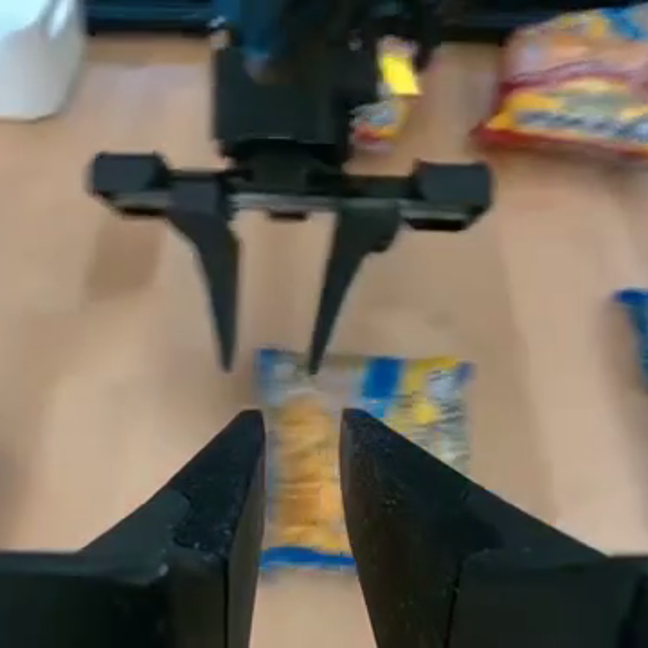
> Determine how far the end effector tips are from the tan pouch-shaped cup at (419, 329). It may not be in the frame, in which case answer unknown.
unknown
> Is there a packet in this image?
yes
